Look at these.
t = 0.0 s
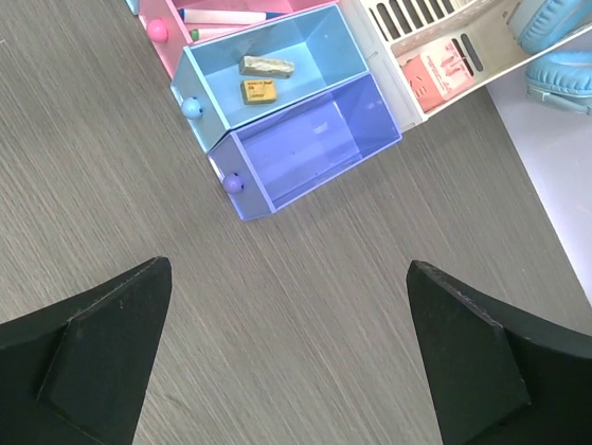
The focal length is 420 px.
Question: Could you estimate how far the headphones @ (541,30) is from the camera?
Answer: 43.1 cm

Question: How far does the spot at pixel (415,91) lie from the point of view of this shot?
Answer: 47.9 cm

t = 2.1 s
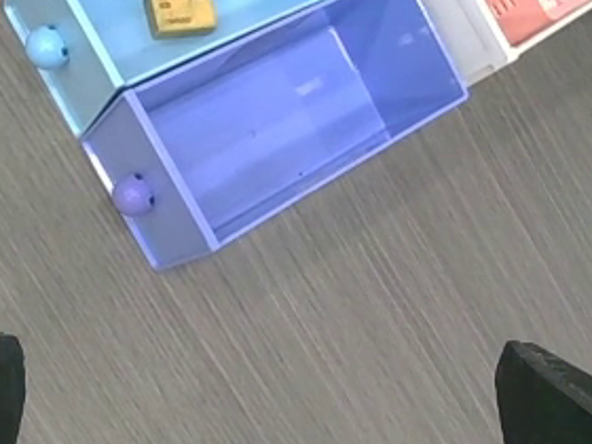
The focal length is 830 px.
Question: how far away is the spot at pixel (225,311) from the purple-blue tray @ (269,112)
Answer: 11.1 cm

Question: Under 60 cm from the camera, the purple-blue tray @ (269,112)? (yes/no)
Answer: Yes

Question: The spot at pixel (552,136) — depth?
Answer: 54.4 cm

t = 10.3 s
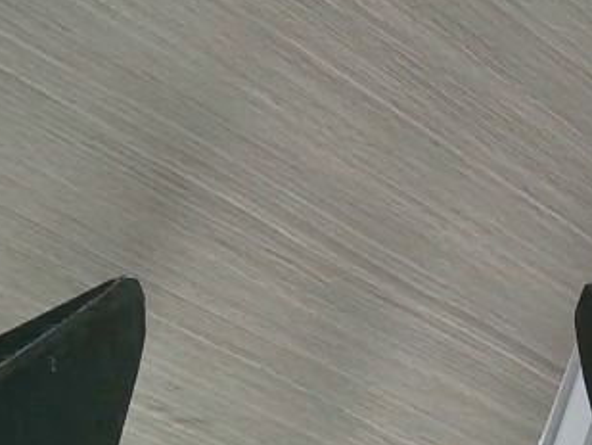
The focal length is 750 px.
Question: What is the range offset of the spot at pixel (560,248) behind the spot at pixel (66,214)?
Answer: 9.4 cm

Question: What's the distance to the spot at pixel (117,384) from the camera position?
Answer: 13.8 cm

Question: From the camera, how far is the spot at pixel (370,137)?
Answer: 40.4 cm

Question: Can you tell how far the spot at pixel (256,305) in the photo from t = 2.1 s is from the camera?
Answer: 42.5 cm

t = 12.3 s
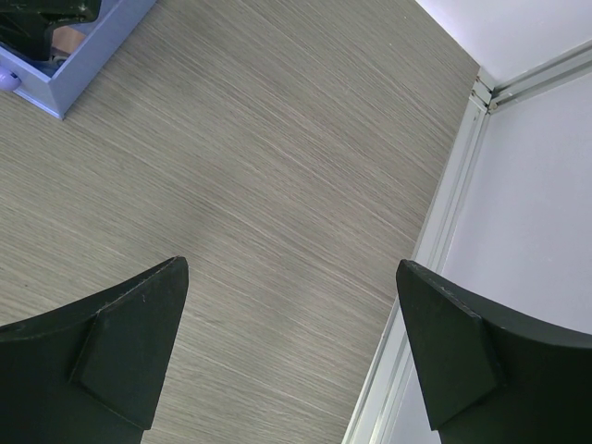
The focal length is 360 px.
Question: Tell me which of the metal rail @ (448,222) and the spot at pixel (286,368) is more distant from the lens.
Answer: The metal rail @ (448,222)

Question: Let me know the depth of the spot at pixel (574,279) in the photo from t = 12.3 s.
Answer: 38.2 cm

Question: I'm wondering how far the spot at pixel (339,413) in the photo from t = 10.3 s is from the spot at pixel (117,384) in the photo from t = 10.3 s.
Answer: 26.0 cm

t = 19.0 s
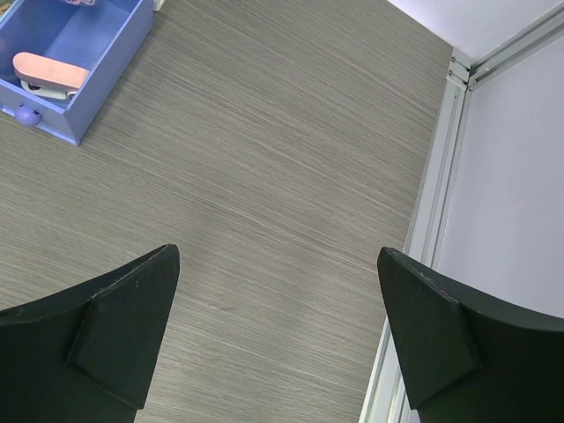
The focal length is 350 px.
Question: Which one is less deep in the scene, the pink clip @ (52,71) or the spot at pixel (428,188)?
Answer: The pink clip @ (52,71)

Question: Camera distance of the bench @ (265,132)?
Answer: 42.0 cm

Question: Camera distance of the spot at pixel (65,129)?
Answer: 31.2 cm

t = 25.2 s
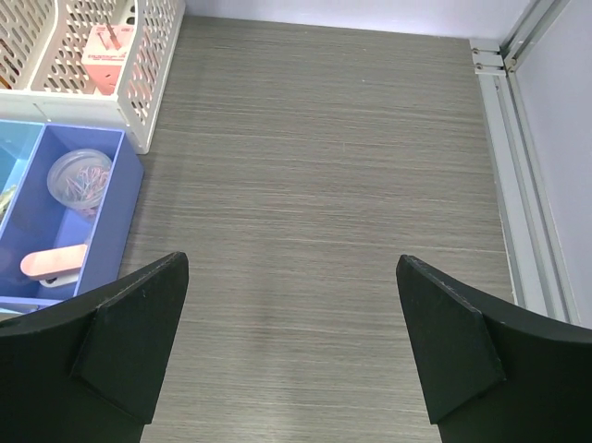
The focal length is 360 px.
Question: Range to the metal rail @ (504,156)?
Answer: 45.3 cm

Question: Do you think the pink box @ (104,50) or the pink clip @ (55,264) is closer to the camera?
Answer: The pink clip

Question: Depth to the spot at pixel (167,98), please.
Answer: 44.6 cm

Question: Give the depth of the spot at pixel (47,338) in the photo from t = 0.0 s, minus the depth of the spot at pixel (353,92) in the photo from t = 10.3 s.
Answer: -32.6 cm

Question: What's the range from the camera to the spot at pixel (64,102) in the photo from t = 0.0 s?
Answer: 35.1 cm

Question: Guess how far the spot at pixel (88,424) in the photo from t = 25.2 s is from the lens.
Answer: 8.2 cm

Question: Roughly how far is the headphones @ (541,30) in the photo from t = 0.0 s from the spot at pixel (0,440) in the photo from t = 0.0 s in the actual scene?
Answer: 53.2 cm

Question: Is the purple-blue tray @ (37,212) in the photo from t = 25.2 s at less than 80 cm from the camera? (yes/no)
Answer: Yes

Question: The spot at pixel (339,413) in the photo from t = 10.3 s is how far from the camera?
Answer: 38.3 cm

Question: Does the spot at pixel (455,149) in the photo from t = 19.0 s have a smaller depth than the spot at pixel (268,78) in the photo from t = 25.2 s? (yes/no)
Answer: No

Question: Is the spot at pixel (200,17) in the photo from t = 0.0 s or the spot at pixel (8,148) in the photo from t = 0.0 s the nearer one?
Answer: The spot at pixel (8,148) in the photo from t = 0.0 s

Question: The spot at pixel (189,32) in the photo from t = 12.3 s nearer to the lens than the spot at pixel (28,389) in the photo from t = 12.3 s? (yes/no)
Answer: No

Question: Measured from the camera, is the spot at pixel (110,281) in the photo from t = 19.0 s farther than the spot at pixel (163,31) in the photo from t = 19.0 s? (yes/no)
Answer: No

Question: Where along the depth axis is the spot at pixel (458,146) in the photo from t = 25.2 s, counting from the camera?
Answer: 43.7 cm

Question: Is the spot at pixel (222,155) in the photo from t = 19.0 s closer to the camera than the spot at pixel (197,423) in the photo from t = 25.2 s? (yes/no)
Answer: No

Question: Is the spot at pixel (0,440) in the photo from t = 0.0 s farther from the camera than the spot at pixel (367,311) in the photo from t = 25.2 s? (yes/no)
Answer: No

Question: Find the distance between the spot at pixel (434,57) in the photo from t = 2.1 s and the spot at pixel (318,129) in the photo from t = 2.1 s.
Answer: 7.5 cm

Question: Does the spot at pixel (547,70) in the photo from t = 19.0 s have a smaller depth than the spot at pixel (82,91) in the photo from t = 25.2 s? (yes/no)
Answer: No

